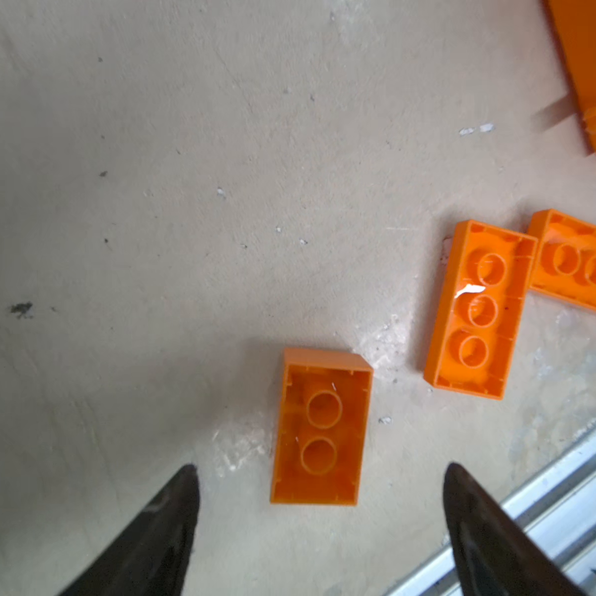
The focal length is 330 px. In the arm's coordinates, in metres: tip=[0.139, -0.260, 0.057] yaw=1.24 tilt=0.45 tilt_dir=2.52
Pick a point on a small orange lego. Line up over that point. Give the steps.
Small orange lego: at (322, 426)
Going straight down, the gripper lands at: (307, 436)
Error right in the picture ≈ 0.005 m
Error up in the picture ≈ 0.004 m
Picture right, in the arm's axes = (cos(yaw), sin(yaw)) = (cos(1.24), sin(1.24)) = (0.325, 0.946)
Picture up, in the arm's axes = (-sin(yaw), cos(yaw)) = (-0.946, 0.325)
Move = error right × picture right + error up × picture up = 0.005 × (0.325, 0.946) + 0.004 × (-0.946, 0.325) = (-0.002, 0.006) m
Target = tip + move = (0.139, -0.260) + (-0.002, 0.006) = (0.137, -0.254) m
Distance to move = √((-0.002)² + 0.006²) = 0.006 m
Lined up already (within 0.02 m)? 0.006 < 0.02, so yes
